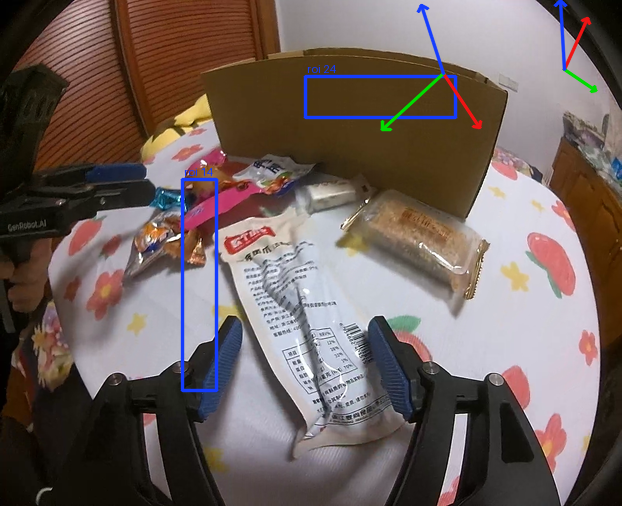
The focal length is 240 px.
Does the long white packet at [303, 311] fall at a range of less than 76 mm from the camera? No
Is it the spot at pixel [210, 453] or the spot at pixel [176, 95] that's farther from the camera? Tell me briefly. That's the spot at pixel [176, 95].
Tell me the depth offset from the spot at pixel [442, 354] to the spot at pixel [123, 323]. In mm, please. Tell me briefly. 29 mm, approximately.
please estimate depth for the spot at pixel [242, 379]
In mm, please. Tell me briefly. Its depth is about 118 mm.
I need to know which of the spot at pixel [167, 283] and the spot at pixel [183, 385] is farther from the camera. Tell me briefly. The spot at pixel [167, 283] is the more distant one.
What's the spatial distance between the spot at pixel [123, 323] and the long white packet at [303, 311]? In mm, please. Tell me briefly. I get 145 mm.
